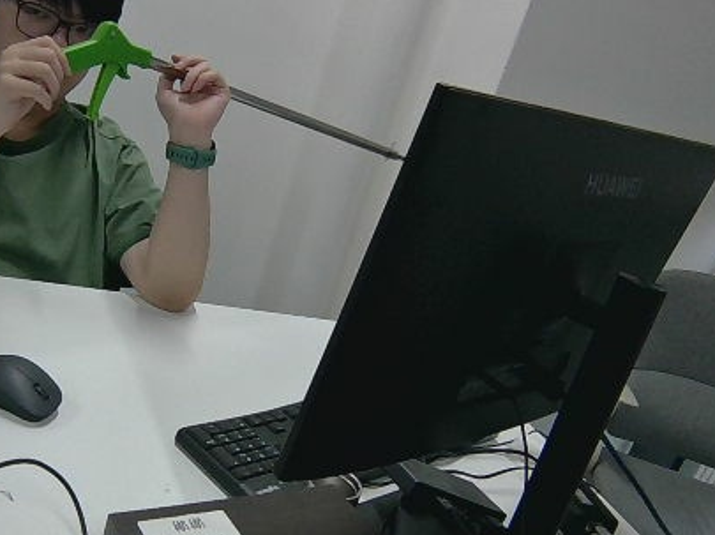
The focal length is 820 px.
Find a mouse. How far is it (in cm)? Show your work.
Pixel: (6, 380)
Endpoints: (3, 409), (25, 359)
Apparent size = √((25 - 3)² + (409 - 359)²) = 55 px
Actual size ≈ 6.0 cm
Distance from the camera = focal length × actual size / apparent size = 820 × 6.0 / 55 = 89.5 cm
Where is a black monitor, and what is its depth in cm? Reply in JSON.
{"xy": [519, 207], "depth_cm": 61.5}
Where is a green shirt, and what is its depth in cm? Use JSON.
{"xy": [60, 202], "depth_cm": 120.2}
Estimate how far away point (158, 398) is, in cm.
95.5
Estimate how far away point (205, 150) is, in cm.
108.2
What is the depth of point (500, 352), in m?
0.714
